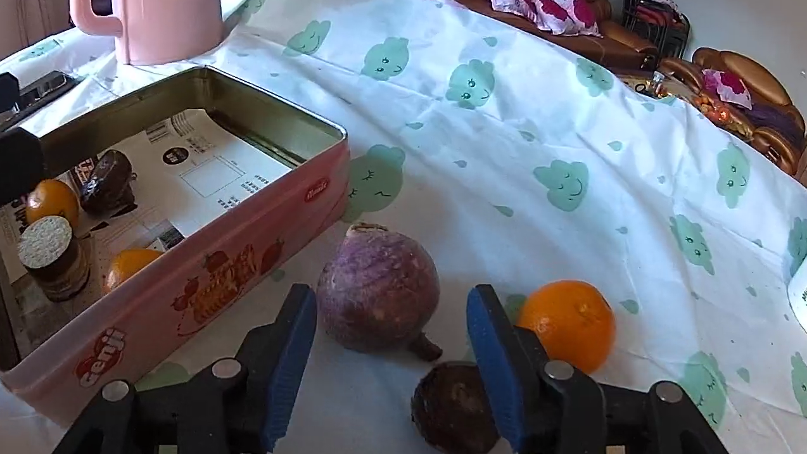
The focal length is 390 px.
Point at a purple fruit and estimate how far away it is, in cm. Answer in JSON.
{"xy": [379, 293], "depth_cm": 13.0}
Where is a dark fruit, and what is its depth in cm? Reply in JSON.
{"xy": [453, 418], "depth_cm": 11.7}
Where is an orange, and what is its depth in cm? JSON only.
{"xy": [572, 318], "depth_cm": 14.1}
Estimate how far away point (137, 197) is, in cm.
20.0
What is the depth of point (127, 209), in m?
0.191
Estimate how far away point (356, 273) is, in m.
0.133
